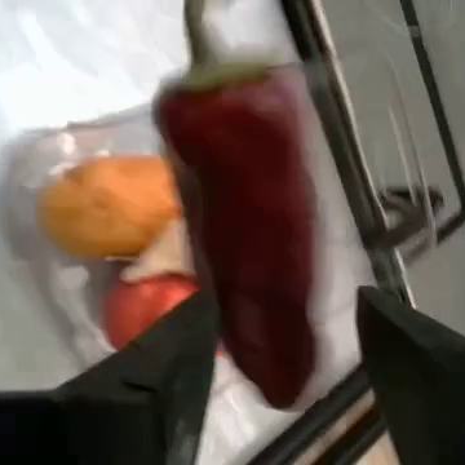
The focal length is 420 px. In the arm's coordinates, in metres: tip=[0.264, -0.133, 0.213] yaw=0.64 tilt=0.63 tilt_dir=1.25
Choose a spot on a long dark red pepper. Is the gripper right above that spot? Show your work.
Long dark red pepper: pixel (246, 221)
Where the gripper would land: (286, 307)
Offset right in the image ≈ -0.013 m
Offset up in the image ≈ 0.022 m
Image right, in the arm's axes = (cos(yaw), sin(yaw)) = (cos(0.64), sin(0.64)) = (0.802, 0.597)
Image up, in the arm's axes = (-sin(yaw), cos(yaw)) = (-0.597, 0.802)
Move = offset right × image right + offset up × image up = -0.013 × (0.802, 0.597) + 0.022 × (-0.597, 0.802) = (-0.024, 0.010) m
Target = tip + move = (0.264, -0.133) + (-0.024, 0.010) = (0.240, -0.123) m
Length of the move = √((-0.024)² + 0.010²) = 0.026 m
Lined up (within 0.02 m)? 0.026 ≥ 0.02, so no
